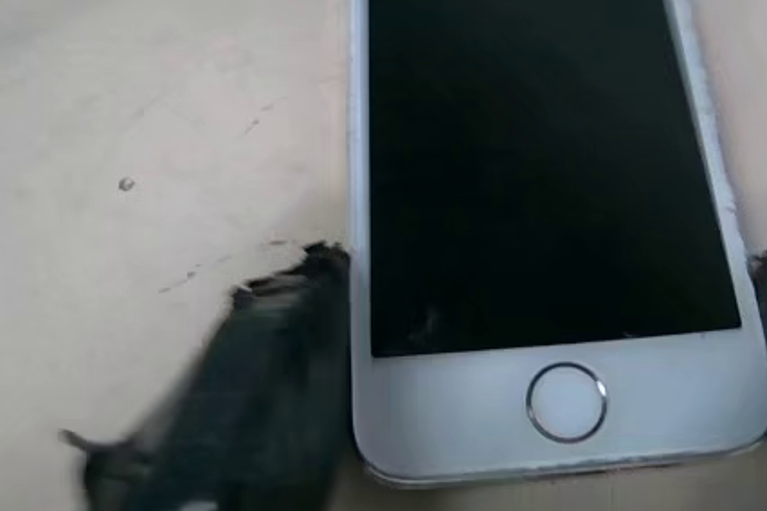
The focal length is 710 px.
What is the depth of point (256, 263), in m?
0.103
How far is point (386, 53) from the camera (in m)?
0.108
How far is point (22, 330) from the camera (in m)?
0.099
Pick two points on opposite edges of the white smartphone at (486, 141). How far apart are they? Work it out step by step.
Physical size ≈ 5.3 cm
Opposite edges: (352, 154), (714, 120)
Apparent size = √((714 - 352)² + (154 - 120)²) = 364 px
